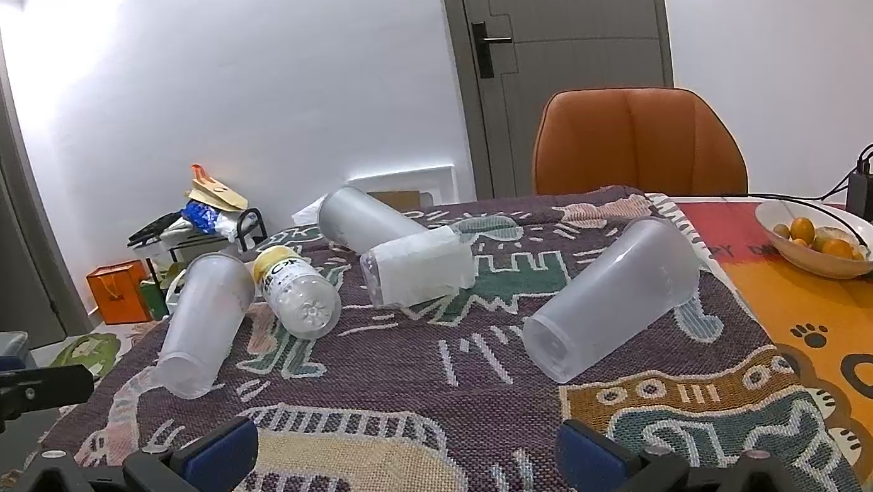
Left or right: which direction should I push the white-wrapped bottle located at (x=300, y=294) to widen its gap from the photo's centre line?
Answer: left
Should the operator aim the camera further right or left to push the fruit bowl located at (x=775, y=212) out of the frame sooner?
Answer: left
